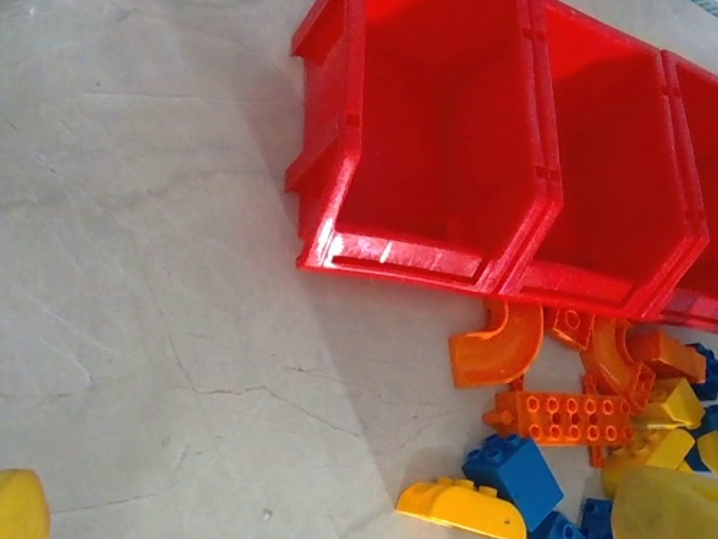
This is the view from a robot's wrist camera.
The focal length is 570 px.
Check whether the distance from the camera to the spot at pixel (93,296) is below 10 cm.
no
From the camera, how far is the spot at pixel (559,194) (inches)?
12.1 in
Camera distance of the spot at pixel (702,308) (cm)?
41.3 cm
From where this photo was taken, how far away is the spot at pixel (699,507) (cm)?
7.6 cm
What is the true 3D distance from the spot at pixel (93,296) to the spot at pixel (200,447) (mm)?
87 mm
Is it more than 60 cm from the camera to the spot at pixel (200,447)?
no
